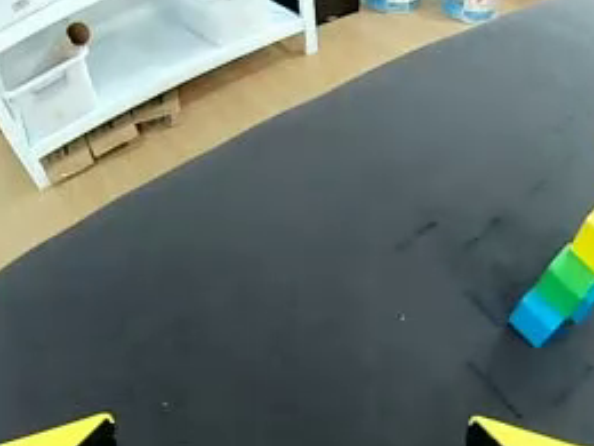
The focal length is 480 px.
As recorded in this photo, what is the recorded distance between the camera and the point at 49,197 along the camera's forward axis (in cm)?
142.5

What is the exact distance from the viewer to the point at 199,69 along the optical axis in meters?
1.542

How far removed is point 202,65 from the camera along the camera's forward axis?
153.3cm

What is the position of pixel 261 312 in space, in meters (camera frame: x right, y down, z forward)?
(-0.024, 0.061, 0.328)

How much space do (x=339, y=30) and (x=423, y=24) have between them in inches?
14.69

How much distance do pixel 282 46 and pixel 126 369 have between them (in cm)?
172.5

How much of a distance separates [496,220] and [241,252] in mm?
204

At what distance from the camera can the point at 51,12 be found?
109.8cm

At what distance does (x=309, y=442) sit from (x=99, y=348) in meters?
0.163

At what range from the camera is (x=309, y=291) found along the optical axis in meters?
0.335

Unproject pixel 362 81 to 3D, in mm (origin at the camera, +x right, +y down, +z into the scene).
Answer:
(67, -147, 481)

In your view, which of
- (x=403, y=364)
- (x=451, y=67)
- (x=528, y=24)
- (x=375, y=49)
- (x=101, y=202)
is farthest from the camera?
(x=375, y=49)

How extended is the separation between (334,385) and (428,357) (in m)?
0.064

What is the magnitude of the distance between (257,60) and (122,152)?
63.2cm

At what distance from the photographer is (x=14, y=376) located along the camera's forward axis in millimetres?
304

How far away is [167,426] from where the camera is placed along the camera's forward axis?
0.919 feet

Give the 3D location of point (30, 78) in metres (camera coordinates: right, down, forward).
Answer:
(-0.809, -0.451, 1.265)

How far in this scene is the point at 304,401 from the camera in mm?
287

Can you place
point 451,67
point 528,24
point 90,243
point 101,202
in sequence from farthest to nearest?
point 101,202, point 528,24, point 451,67, point 90,243

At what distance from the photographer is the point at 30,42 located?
1303 mm

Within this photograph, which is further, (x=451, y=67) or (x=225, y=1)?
(x=225, y=1)

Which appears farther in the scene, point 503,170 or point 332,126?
point 332,126

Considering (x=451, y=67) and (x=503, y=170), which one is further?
(x=451, y=67)
